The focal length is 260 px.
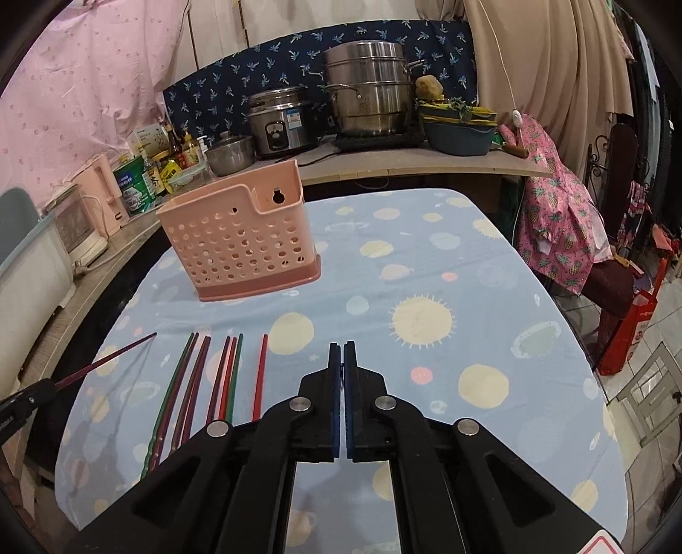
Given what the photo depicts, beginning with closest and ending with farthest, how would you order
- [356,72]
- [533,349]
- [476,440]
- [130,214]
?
[476,440] < [533,349] < [356,72] < [130,214]

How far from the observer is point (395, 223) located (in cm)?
42.2

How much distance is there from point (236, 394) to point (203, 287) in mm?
176

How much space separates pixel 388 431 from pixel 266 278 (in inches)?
11.36

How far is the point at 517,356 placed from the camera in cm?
20.5

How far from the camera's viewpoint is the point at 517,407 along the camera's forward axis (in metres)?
0.169

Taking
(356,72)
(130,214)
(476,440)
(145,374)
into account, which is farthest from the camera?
(130,214)

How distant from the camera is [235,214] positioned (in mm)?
269

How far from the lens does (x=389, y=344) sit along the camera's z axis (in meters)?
0.247

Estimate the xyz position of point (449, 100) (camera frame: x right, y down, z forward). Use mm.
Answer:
(376, -660, 710)

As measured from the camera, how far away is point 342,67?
57.5 cm

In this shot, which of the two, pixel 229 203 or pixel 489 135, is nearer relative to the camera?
pixel 229 203

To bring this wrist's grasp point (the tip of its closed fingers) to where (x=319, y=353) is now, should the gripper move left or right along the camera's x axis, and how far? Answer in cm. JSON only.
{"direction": "left", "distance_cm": 2.4}

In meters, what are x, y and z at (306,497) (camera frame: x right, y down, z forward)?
(-0.027, 0.158, 0.150)

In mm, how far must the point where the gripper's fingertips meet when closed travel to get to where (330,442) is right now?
64

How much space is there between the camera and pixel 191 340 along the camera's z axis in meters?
0.289

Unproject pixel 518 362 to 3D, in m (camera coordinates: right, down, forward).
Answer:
(0.165, 0.071, 0.201)

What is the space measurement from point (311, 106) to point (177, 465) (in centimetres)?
103.2

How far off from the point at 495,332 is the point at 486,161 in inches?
23.39

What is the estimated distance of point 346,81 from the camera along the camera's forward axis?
1.984 feet

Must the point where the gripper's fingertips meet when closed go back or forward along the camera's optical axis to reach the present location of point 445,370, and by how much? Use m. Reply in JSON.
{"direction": "forward", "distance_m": 0.085}

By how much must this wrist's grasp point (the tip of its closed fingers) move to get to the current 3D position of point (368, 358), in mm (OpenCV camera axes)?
(23, 30, 111)

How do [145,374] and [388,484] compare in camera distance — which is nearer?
[388,484]

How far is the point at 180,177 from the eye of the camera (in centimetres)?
71.5

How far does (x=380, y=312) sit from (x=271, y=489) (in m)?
0.241

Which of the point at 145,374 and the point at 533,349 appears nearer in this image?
the point at 533,349

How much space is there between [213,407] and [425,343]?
216 mm
